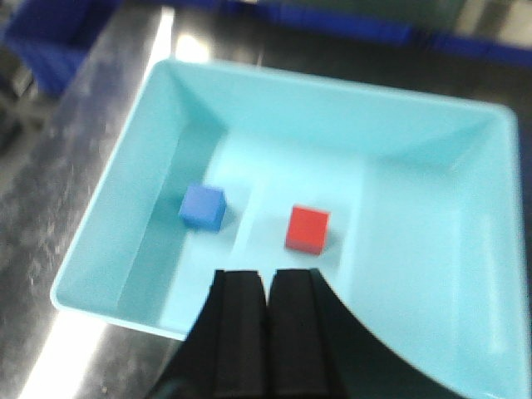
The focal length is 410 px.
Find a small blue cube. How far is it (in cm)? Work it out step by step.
Position in the image: (204, 204)
Edges: (198, 228), (207, 186)
Span in pixels = sqrt((207 - 198)^2 + (228 - 186)^2) = 43 px
True span: about 4.1 cm
Distance from the camera = focal length * true span / span in pixels = 410 * 4.1 / 43 = 39.1 cm
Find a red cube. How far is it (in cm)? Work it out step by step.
Position in the image: (307, 228)
Edges: (289, 226), (326, 234)
Span in pixels = sqrt((326 - 289)^2 + (234 - 226)^2) = 38 px
True span: about 3.3 cm
Distance from the camera = focal length * true span / span in pixels = 410 * 3.3 / 38 = 35.6 cm
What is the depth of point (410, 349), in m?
0.359
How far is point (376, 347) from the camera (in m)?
0.081
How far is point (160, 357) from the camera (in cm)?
36.0
